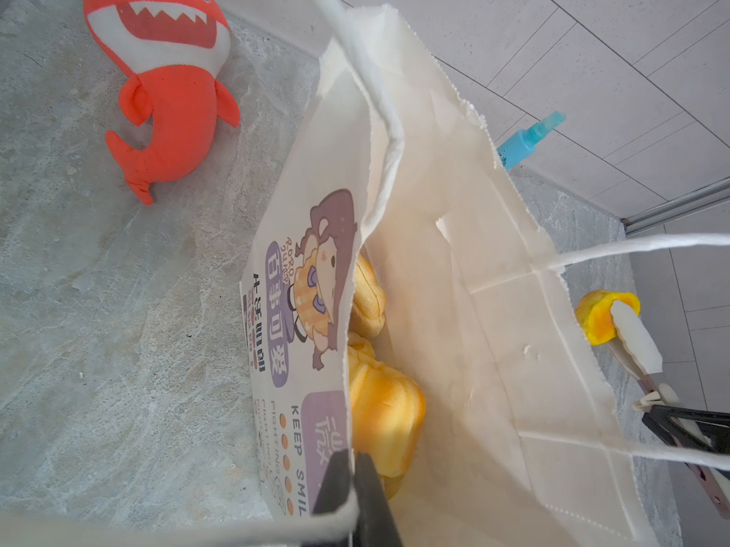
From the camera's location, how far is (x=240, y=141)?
379mm

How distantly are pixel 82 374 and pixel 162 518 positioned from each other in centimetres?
13.8

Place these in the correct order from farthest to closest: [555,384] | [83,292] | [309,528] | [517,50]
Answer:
[517,50]
[83,292]
[555,384]
[309,528]

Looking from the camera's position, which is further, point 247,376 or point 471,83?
point 471,83

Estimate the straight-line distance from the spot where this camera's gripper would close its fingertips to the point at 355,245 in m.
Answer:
0.067

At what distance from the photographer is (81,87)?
314mm

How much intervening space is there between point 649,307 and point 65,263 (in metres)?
1.118

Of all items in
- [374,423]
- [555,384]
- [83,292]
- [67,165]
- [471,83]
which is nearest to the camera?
[555,384]

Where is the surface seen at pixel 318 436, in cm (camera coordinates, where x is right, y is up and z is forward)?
(-2.0, -6.6, 12.8)

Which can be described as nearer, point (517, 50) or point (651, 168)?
point (517, 50)

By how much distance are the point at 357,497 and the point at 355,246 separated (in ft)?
0.232

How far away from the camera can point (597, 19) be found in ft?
1.526

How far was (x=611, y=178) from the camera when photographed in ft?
2.275

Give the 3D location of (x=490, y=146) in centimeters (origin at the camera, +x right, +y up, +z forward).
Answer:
(6.4, 6.1, 16.5)

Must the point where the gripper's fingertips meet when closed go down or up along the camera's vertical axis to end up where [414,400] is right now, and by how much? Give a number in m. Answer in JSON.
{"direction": "down", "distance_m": 0.036}

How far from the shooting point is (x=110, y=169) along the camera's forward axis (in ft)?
1.001

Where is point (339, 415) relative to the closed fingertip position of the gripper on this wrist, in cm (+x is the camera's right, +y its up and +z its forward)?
(-0.3, 0.5, 2.2)

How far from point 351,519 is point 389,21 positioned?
17.2 centimetres

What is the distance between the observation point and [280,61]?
0.441m

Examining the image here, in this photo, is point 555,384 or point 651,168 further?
point 651,168

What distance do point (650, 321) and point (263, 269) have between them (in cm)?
96.4

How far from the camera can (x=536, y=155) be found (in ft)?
2.209

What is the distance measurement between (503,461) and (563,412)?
0.054 m

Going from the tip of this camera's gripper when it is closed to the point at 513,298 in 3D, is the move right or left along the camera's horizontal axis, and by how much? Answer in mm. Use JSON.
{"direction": "right", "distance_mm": 94}

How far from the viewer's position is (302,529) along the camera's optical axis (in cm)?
6.0

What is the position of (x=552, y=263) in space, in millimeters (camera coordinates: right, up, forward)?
(98, 4, 168)

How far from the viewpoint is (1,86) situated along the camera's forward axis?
28.2 cm
